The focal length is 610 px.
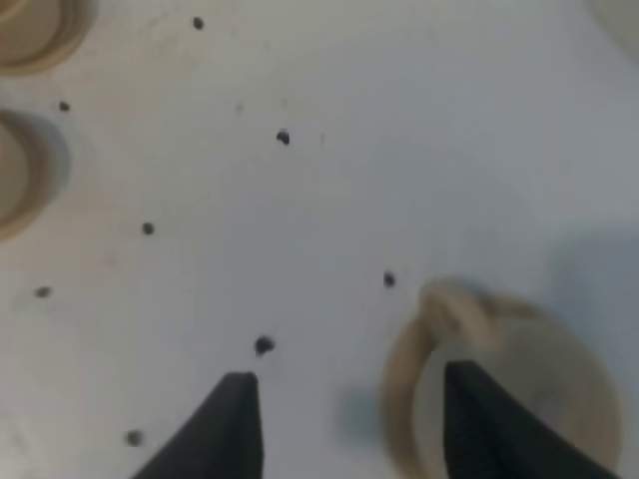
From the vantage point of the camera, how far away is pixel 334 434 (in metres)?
0.295

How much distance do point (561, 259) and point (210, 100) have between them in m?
0.204

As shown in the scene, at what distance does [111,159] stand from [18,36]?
7.1 centimetres

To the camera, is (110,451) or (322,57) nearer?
(110,451)

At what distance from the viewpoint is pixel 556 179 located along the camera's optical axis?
1.091ft

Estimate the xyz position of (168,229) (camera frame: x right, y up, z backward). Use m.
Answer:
(-0.078, 0.006, -0.310)

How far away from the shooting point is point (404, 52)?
0.344 metres

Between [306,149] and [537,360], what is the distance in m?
0.161

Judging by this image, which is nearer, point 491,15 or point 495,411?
point 495,411

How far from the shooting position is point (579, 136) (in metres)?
0.339

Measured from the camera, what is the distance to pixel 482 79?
1.129ft

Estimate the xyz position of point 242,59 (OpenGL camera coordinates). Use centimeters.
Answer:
(-4.4, 9.9, -33.5)

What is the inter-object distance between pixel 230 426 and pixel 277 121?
25.2cm

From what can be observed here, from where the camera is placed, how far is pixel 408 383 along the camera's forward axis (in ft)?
0.974

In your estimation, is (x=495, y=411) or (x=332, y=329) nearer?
(x=495, y=411)

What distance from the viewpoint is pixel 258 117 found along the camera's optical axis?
32.8cm

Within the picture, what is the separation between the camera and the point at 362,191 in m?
0.324
